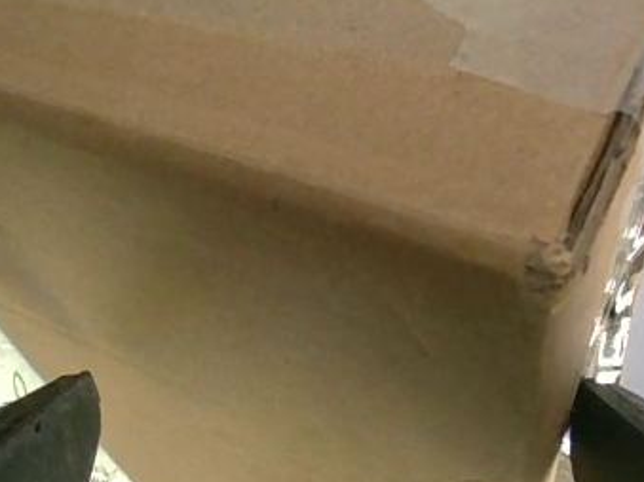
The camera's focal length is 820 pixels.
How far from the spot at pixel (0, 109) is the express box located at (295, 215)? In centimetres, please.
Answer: 4.3 centimetres
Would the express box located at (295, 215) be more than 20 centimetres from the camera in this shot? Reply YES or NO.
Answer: NO
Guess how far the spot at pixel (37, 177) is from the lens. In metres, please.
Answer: 0.110 metres
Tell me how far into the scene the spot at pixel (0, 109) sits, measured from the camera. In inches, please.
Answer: 4.0 inches
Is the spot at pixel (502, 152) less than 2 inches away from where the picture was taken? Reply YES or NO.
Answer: NO
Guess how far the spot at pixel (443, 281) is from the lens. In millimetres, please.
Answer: 81 millimetres
